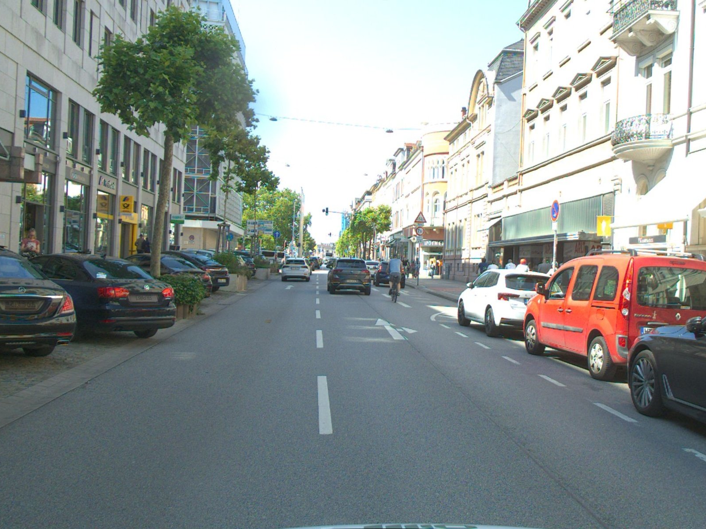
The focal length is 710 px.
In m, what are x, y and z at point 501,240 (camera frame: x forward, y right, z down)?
(39.69, 8.33, -1.28)

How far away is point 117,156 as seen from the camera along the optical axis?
143 ft

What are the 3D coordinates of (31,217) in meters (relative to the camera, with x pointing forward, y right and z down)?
(33.26, -14.71, -2.03)

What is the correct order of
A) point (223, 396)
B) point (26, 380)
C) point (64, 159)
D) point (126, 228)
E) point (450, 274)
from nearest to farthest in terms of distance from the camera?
point (223, 396) < point (26, 380) < point (64, 159) < point (126, 228) < point (450, 274)

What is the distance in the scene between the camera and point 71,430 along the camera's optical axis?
252 inches

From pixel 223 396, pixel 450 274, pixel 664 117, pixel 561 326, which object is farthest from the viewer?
pixel 450 274

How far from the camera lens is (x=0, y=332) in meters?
9.15

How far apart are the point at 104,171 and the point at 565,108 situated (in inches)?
1003

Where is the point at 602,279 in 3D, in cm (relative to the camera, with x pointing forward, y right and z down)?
(1036, 369, 21)

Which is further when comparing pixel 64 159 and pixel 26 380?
pixel 64 159

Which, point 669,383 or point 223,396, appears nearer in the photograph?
point 669,383

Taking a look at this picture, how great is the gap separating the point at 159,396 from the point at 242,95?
1126 centimetres

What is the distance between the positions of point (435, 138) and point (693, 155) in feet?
187

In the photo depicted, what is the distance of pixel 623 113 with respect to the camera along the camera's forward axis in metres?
26.7

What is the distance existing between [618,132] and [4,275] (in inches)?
792

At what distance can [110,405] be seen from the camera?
24.6 ft

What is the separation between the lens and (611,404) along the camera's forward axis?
815 cm

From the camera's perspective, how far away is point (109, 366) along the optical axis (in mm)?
10153

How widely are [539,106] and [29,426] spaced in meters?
34.1

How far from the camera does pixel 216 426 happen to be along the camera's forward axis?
6.58 m

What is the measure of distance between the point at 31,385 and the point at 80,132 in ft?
101

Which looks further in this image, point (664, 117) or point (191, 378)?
point (664, 117)

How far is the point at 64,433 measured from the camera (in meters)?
6.30
